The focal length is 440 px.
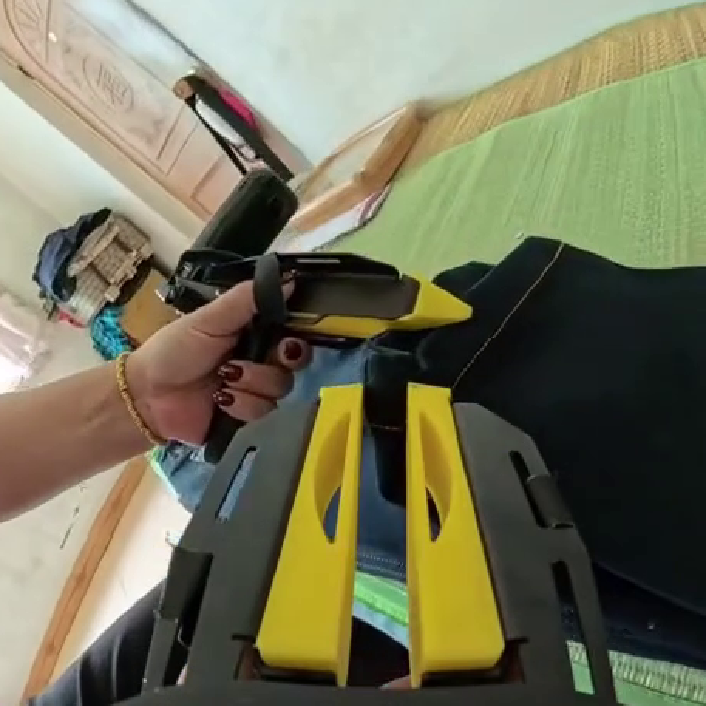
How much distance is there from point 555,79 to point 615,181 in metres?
0.529

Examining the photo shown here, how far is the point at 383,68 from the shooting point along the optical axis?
3.885 feet

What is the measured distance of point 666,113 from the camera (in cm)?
48.8

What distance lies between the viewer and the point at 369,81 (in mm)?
1243

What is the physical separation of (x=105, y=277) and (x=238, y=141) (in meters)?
1.485

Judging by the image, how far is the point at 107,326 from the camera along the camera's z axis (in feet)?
9.009

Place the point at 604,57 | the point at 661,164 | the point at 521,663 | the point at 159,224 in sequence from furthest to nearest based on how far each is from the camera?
the point at 159,224 > the point at 604,57 > the point at 661,164 > the point at 521,663

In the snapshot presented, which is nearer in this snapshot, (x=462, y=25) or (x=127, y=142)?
(x=462, y=25)

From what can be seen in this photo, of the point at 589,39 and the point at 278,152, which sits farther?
the point at 278,152

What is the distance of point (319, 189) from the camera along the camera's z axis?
1252 mm

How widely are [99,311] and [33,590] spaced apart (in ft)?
7.967

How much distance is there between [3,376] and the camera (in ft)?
9.560

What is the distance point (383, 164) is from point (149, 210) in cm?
201.3

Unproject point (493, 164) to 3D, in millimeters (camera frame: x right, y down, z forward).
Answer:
(252, -352, 744)

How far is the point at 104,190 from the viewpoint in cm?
252.5

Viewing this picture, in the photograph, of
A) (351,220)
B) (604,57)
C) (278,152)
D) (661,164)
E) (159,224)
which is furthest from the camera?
(159,224)

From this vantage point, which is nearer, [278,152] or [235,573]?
[235,573]

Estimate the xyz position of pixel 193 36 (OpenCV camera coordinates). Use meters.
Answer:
(-0.597, -1.176, 1.338)

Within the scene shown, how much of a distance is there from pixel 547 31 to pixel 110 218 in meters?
2.658

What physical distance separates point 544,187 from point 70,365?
3682 millimetres

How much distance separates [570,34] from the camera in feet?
2.767

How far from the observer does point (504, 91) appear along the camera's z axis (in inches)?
38.01

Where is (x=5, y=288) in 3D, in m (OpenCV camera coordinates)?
(-2.806, -0.595, 2.901)
